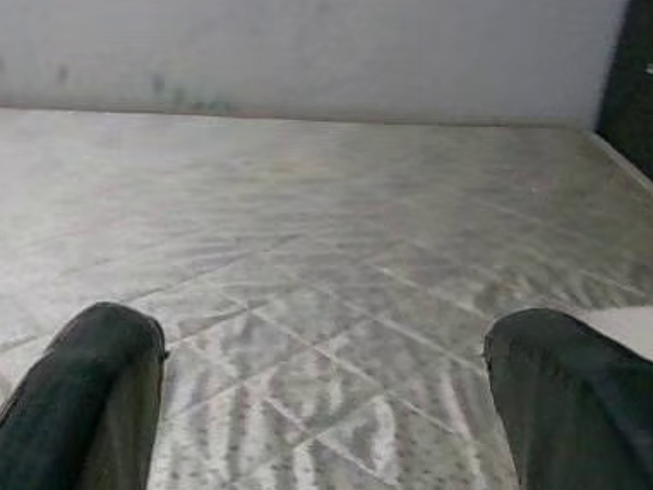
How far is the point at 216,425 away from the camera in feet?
2.015

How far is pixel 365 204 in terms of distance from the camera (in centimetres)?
103.3

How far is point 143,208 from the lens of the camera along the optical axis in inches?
38.63

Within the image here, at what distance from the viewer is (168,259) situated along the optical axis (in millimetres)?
863

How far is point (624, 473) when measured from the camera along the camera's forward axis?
7.0 cm

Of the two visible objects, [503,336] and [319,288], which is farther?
[319,288]

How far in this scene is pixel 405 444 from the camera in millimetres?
616

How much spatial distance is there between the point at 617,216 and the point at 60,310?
2.565ft

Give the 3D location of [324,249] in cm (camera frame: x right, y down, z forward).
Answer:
(-0.4, 0.7, 91.2)

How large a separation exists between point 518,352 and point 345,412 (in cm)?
56.5

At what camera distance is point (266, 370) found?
2.258 ft

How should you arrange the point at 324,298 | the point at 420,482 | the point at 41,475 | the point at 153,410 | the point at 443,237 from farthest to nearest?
the point at 443,237
the point at 324,298
the point at 420,482
the point at 153,410
the point at 41,475

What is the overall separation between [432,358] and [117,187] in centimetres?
55.7

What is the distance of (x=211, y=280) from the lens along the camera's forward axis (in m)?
0.829

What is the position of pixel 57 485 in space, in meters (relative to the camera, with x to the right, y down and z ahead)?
(-0.024, 0.021, 0.060)

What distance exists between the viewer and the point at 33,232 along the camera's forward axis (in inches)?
35.51

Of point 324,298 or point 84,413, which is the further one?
point 324,298

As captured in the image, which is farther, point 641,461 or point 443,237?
point 443,237

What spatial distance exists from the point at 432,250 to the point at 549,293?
153 millimetres

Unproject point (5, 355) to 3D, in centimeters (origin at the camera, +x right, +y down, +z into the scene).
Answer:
(-32.1, 11.1, 67.8)

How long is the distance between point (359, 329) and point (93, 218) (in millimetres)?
418

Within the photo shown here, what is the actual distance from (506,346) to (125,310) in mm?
54

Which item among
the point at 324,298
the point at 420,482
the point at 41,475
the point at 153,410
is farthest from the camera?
the point at 324,298
